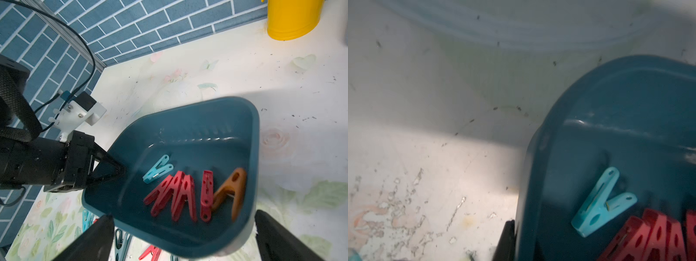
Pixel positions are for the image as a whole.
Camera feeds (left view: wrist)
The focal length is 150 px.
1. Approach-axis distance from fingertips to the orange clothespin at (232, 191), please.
6.6 cm
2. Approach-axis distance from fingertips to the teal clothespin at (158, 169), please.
14.6 cm
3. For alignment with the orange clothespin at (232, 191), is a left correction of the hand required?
no
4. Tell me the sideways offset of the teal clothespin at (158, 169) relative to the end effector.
left 4.0 cm
